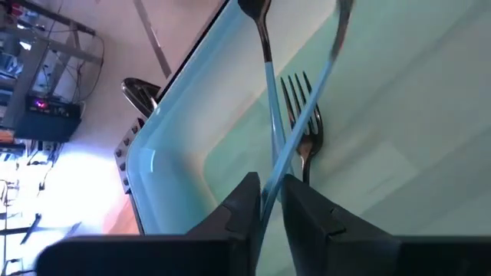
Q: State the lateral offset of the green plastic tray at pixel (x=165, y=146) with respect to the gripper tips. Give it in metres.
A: Looks like 0.077 metres to the left.
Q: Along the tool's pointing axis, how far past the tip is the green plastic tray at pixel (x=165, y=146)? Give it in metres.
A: Something like 0.090 metres.
